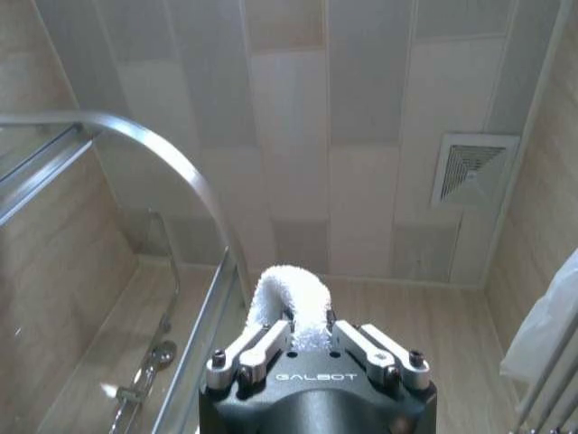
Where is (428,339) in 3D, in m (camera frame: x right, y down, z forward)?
(0.639, 0.419, 1.373)

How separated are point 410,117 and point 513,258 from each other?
629mm

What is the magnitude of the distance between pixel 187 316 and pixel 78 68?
1.028m

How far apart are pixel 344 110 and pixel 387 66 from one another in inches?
8.13

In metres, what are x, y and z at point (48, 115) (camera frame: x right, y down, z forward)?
(-0.857, -0.275, 1.031)

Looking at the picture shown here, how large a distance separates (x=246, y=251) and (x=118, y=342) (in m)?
0.736

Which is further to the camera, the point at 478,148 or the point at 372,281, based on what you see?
the point at 372,281

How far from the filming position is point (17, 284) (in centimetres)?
119.2

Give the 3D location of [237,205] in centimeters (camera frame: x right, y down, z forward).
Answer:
(-28.3, -5.7, 154.6)

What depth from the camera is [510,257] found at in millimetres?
1260

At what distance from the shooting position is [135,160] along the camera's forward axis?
59.93 inches

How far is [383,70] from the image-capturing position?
1.137 m

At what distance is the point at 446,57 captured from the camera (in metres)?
1.082

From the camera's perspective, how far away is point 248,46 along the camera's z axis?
1.187m

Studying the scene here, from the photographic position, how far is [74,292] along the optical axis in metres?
1.435

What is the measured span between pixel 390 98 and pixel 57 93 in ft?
4.868

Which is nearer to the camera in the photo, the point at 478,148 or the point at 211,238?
the point at 478,148

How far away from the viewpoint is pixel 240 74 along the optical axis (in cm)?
124.1

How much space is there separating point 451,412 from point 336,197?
82.3 cm

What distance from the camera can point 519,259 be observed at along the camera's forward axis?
1.193m
